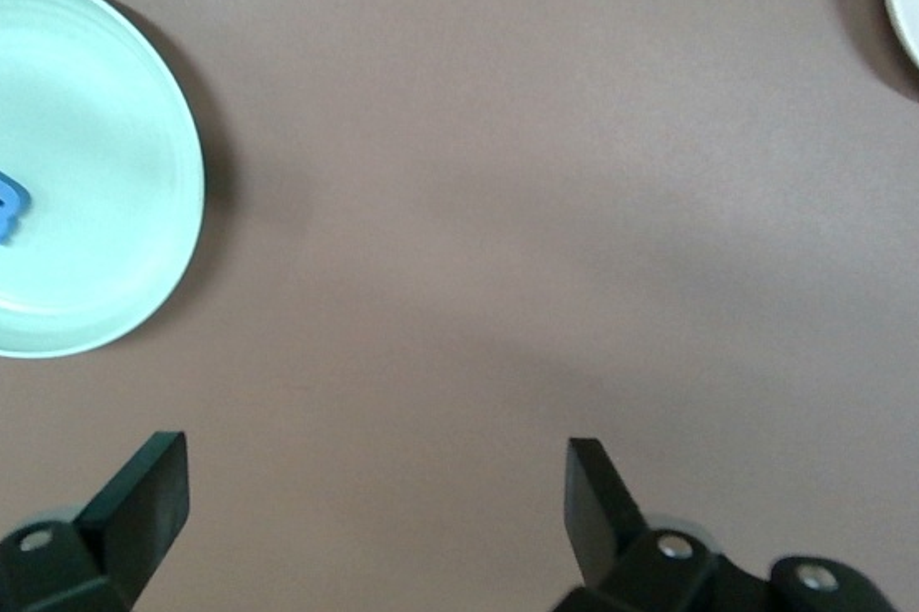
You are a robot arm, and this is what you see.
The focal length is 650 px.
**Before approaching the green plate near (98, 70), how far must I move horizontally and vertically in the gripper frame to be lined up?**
left by 0.151 m, then up by 0.126 m

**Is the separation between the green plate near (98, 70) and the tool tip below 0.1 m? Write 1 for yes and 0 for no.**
0

